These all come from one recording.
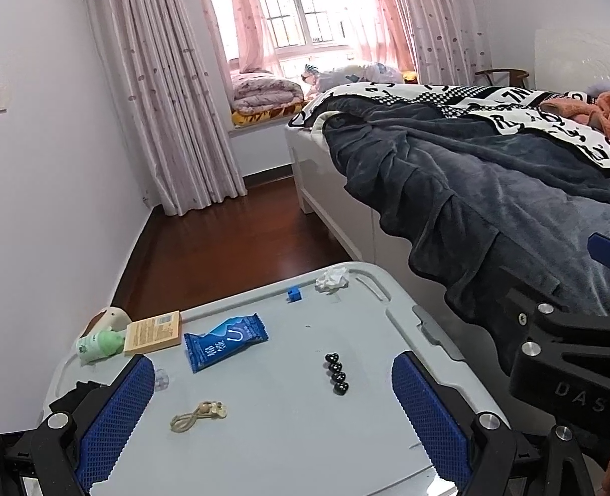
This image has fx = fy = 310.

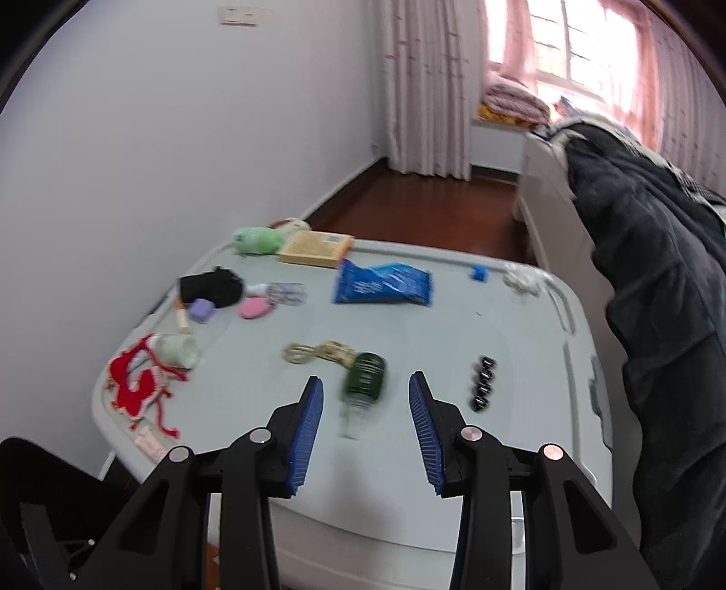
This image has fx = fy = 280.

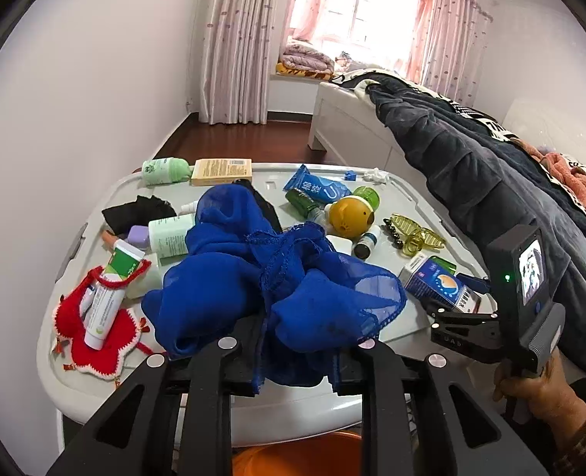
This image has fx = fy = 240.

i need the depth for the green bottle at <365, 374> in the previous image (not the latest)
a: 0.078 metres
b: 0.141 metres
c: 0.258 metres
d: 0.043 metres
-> c
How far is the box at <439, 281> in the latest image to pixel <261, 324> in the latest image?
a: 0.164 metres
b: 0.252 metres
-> b
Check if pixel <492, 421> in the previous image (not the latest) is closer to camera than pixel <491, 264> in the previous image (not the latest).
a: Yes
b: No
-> a
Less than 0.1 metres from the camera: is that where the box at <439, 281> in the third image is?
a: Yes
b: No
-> b
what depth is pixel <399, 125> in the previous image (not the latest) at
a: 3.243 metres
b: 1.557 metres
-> b
